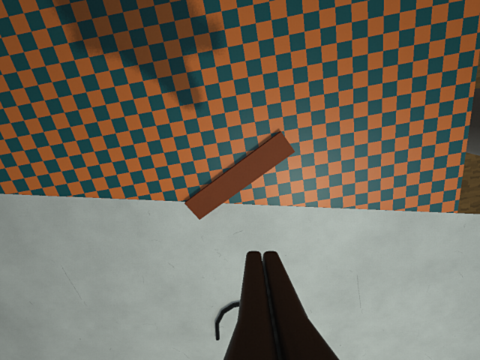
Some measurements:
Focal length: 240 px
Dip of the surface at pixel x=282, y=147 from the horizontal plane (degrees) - 0 degrees
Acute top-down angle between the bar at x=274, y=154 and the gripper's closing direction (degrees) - 37 degrees
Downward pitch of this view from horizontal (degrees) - 71 degrees
